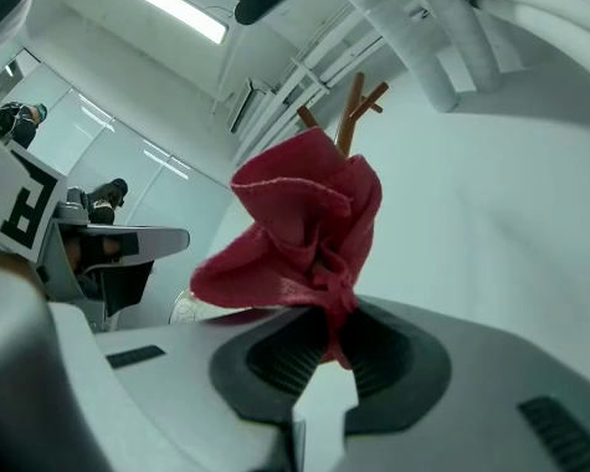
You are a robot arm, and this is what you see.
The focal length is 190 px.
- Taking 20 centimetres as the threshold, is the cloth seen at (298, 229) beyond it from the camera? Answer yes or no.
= no
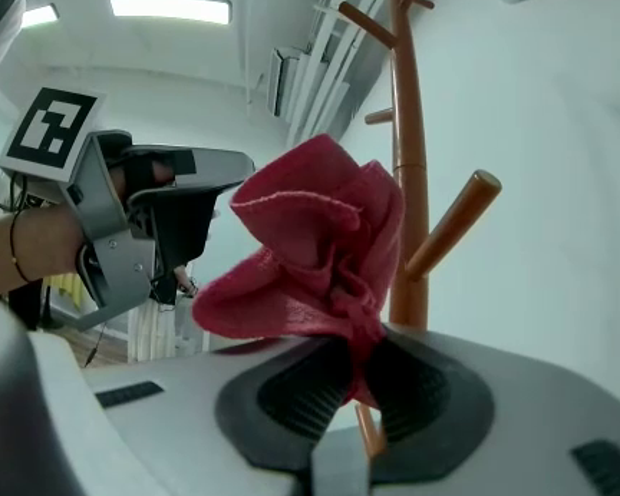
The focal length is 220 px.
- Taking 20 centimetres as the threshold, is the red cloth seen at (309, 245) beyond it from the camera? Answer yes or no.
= no
